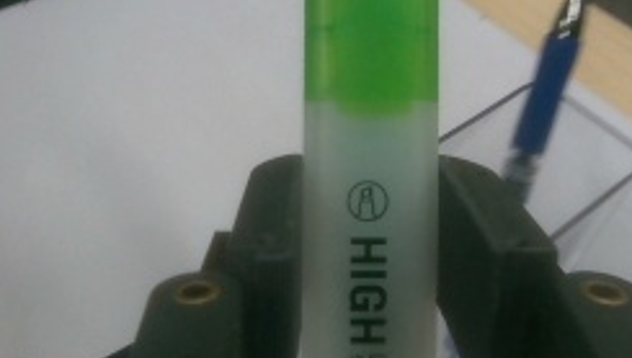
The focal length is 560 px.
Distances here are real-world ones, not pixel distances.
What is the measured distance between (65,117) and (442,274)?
292 millimetres

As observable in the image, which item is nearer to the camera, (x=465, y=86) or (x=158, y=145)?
(x=158, y=145)

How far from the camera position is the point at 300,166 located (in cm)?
8.9

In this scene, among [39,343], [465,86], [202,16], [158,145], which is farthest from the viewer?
[202,16]

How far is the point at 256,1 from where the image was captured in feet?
1.267

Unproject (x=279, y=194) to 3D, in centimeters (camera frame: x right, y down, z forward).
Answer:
(-0.5, 0.2, 8.2)

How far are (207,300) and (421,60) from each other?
4.4 centimetres

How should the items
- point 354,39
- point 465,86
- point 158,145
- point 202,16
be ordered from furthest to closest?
point 202,16 > point 465,86 > point 158,145 > point 354,39

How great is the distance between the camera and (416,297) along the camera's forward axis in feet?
0.266

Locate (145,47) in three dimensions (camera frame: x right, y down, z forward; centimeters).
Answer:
(-10.9, -8.5, 35.8)

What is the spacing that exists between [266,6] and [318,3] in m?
0.318

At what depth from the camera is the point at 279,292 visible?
0.068m

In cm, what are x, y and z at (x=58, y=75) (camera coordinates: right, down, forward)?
(-15.9, -6.4, 34.4)

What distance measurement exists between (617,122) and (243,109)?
0.212 metres

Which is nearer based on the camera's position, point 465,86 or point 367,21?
point 367,21

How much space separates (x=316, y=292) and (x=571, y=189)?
0.799ft

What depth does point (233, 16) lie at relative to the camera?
37.6cm

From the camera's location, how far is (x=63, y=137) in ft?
1.027

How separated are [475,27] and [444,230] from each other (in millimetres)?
313

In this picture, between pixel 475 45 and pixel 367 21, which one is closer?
pixel 367 21

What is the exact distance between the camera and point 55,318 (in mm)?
249

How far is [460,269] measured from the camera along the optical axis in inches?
3.08

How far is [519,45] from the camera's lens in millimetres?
354
